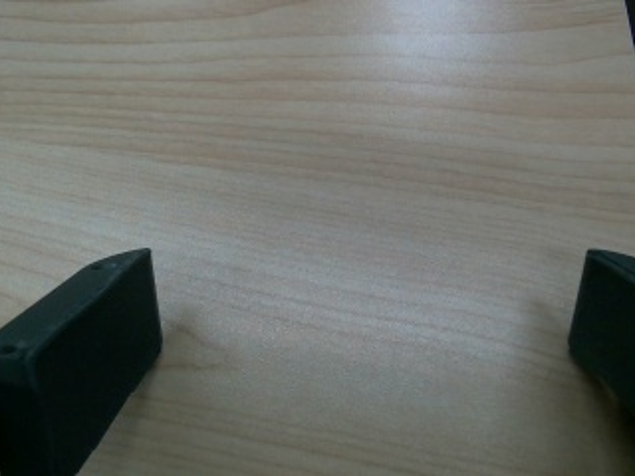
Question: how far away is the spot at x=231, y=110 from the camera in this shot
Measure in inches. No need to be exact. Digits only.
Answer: 5

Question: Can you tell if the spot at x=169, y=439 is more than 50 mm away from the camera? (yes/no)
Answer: Yes.

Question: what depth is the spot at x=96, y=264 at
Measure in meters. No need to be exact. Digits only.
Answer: 0.08

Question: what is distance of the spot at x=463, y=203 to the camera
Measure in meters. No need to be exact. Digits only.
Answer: 0.11

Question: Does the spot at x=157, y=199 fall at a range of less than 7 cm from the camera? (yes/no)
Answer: No.

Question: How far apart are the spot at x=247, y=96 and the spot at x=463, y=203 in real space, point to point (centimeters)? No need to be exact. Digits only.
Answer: 7

